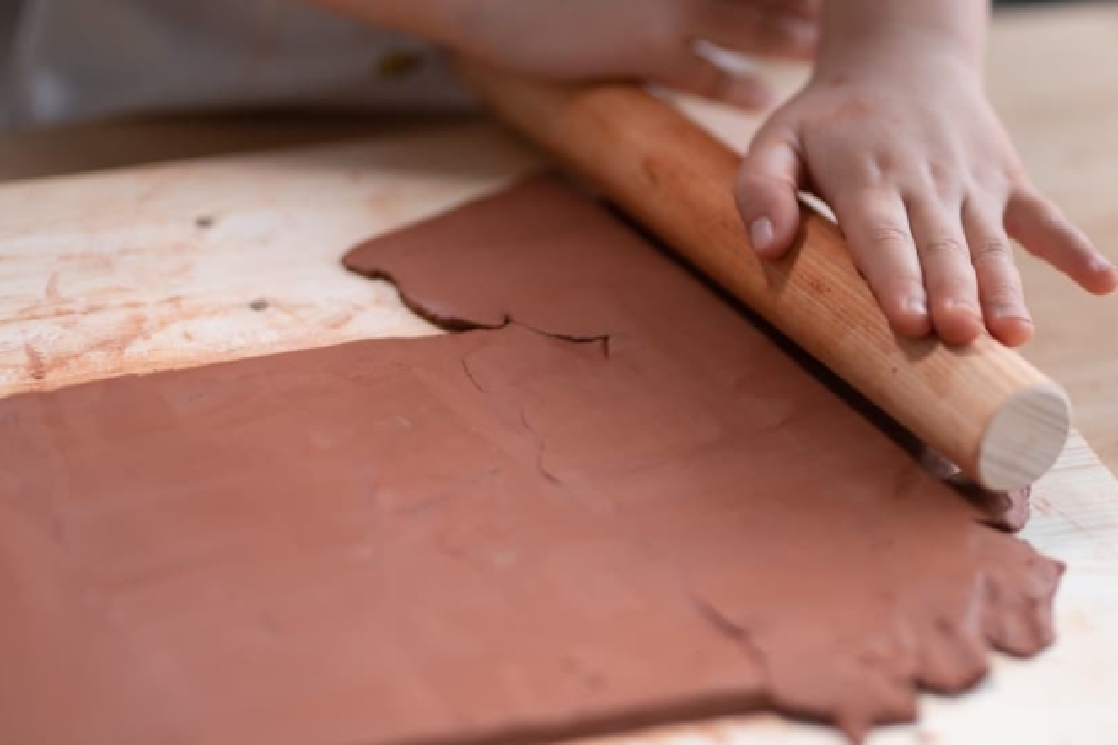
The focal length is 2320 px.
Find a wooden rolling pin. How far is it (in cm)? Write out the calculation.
Position in the image: (790, 287)
Opposite edges: (466, 64), (1053, 464)
Span in pixels = sqrt((1053 - 466)**2 + (464 - 64)**2) = 710 px
Physical span ~ 23.0 cm
Depth = focal length * physical span / span in pixels = 2320 * 23.0 / 710 = 75.2 cm
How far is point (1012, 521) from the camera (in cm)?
69.5
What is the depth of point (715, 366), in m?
0.749
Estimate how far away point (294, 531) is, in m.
0.671
